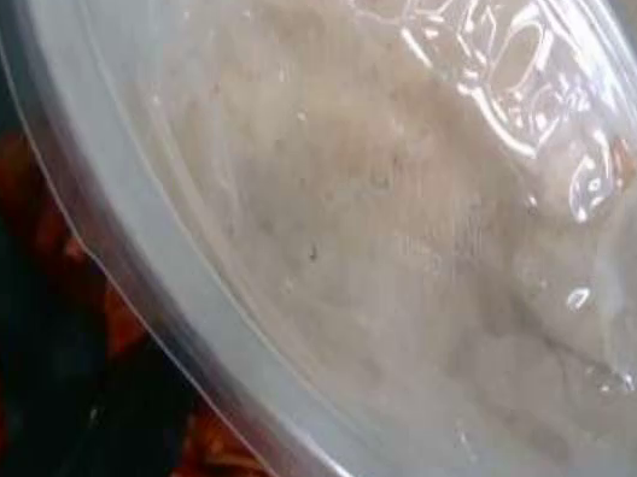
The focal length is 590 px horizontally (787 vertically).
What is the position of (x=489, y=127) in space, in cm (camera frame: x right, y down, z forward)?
(6.0, -2.9, 20.2)

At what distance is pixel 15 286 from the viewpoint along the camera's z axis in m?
0.14

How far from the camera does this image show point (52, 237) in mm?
132

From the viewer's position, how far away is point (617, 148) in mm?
192

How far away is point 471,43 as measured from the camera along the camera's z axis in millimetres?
201

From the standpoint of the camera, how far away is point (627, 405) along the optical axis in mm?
166

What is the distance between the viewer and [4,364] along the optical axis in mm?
130

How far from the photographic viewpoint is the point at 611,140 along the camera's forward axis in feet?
0.63

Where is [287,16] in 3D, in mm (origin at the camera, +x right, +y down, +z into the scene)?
(-8, -49, 175)

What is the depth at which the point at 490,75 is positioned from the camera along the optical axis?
0.661 ft

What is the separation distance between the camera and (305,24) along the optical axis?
17.9cm
